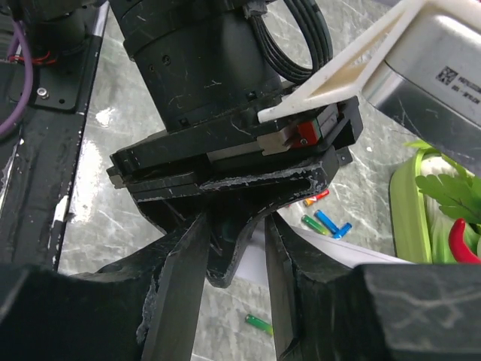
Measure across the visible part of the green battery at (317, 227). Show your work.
Physical span: about 5.0 cm
Edges: (302, 217), (329, 235)
Span in the image = sqrt((329 - 302)^2 + (235 - 217)^2) = 32 px
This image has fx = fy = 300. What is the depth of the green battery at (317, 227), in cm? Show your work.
Depth = focal length * physical span / span in the image = 300 * 5.0 / 32 = 46.9 cm
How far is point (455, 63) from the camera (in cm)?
6.7
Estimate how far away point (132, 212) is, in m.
0.36
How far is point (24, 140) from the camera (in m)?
0.34
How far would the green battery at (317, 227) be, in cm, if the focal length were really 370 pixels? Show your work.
Depth = focal length * physical span / span in the image = 370 * 5.0 / 32 = 57.8 cm
